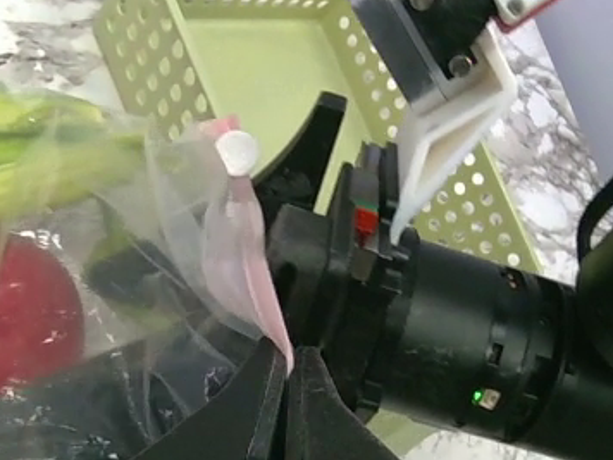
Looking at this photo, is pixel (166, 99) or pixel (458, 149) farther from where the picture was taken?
Pixel (166, 99).
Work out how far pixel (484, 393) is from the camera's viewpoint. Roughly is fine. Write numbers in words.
Eight inches.
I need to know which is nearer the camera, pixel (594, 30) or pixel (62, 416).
Pixel (62, 416).
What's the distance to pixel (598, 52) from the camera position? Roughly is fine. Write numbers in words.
Thirty inches.
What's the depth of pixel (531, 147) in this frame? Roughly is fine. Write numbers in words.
Twenty-six inches.
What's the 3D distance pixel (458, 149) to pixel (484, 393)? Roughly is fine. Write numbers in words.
Three inches.
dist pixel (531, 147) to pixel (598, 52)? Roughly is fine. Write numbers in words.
Seven inches.
